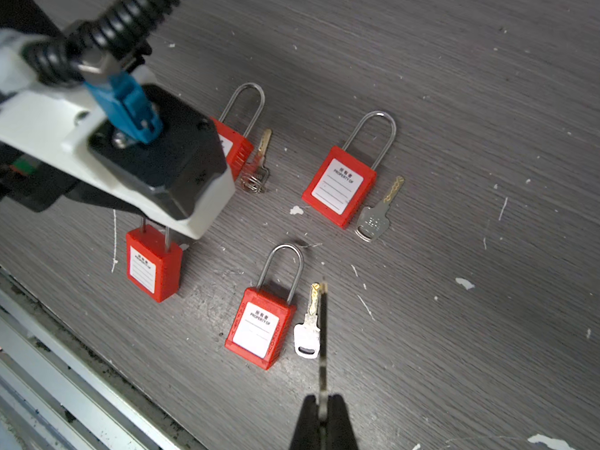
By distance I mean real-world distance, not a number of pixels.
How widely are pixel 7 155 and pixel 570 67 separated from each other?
0.330 meters

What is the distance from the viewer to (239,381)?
0.792 feet

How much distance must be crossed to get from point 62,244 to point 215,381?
0.644ft

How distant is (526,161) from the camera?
0.205 meters

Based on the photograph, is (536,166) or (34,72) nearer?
(34,72)

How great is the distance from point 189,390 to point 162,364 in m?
0.032

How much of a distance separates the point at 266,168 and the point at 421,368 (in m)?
0.189

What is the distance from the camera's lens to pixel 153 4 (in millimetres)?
84

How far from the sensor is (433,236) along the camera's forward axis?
8.46 inches

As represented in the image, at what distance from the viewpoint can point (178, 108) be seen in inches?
4.18

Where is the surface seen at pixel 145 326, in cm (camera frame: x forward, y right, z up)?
(27.0, -13.4, -8.4)

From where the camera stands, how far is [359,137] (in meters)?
0.239

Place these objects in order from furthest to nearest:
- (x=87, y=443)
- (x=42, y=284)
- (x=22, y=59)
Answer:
(x=42, y=284)
(x=87, y=443)
(x=22, y=59)

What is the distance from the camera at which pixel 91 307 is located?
287mm

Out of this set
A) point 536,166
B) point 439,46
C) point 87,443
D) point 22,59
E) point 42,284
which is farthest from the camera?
point 42,284

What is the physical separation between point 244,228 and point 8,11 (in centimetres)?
16.5

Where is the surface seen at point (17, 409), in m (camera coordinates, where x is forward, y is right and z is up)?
(0.288, -0.257, -0.159)

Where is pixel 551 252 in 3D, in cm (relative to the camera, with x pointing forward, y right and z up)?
(19.3, 17.4, -1.8)

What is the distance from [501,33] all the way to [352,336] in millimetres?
243

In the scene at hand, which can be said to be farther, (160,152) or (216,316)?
(216,316)

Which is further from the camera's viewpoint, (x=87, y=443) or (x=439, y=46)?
(x=87, y=443)

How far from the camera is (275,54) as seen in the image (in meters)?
0.268

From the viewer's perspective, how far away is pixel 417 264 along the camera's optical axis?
0.215 m
